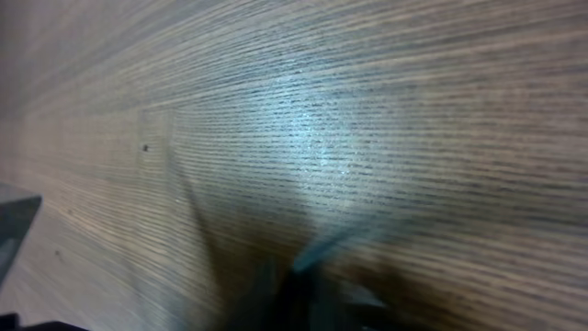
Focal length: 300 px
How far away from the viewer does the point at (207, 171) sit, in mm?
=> That's 151 millimeters.
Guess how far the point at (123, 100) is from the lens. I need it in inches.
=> I'd say 8.3 inches.
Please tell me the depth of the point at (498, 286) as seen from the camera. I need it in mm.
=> 77 millimeters, roughly.
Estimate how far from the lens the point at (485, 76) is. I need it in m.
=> Maybe 0.080 meters.
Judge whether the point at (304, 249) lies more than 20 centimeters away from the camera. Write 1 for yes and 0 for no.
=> 0
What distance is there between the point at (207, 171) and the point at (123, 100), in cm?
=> Approximately 10.8 centimeters.
